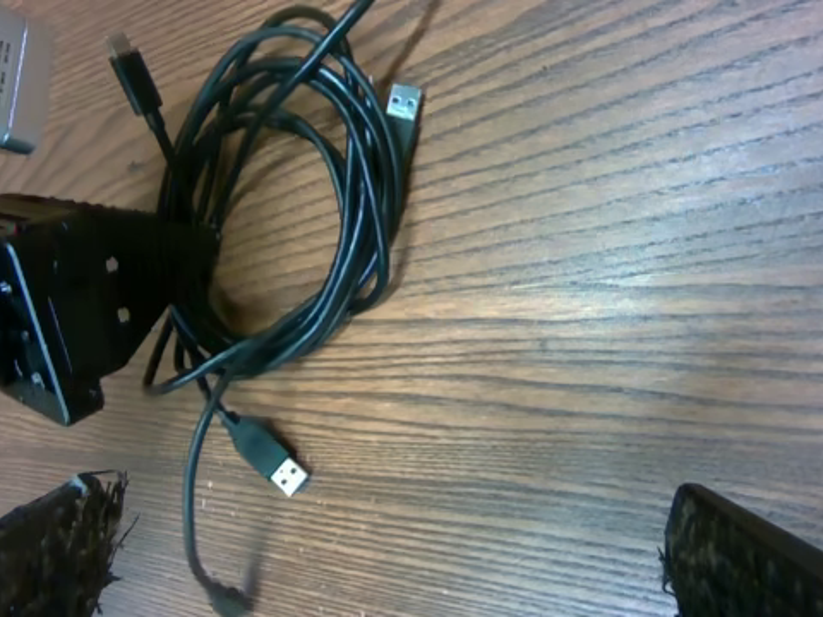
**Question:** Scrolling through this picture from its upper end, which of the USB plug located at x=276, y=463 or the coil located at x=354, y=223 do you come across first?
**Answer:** the coil

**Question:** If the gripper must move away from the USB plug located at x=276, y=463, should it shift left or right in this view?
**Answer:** right

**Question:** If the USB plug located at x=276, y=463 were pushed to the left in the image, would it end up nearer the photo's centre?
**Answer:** no

